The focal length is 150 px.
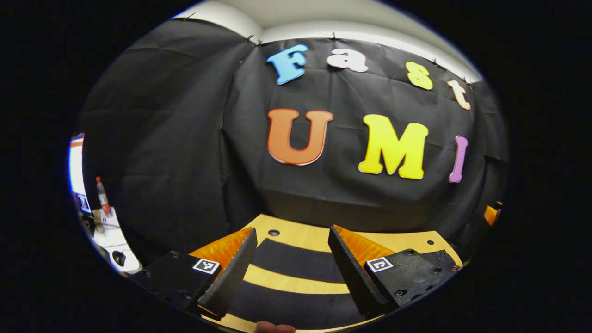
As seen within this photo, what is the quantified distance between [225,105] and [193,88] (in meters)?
0.238

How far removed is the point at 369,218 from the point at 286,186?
44.6 cm

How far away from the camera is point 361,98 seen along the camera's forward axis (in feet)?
1.856

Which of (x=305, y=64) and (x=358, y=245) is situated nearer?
(x=358, y=245)

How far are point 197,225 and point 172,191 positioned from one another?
26.3 cm

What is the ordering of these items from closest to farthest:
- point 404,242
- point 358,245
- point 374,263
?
point 374,263 → point 358,245 → point 404,242

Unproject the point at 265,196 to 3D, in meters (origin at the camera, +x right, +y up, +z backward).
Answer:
(-0.155, -0.157, -0.731)

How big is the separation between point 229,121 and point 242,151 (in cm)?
21.3

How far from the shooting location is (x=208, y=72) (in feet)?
1.822

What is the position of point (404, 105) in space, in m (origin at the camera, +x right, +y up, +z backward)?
(0.533, 0.355, -0.511)

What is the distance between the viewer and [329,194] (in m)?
0.647

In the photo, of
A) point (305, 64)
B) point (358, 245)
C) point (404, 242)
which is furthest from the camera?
point (305, 64)

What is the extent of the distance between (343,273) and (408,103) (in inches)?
32.01

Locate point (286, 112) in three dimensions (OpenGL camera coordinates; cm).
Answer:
(-4.7, 31.5, -66.9)

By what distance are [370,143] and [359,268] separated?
24.43 inches

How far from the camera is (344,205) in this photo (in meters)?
0.636

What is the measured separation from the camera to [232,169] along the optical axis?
2.500 ft

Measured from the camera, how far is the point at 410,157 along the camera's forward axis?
0.530m

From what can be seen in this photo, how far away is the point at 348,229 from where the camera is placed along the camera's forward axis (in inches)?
25.98

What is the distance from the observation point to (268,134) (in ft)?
2.318

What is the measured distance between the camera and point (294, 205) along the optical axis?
0.697m

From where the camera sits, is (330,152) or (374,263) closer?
(374,263)

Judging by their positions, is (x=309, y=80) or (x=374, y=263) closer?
(x=374, y=263)
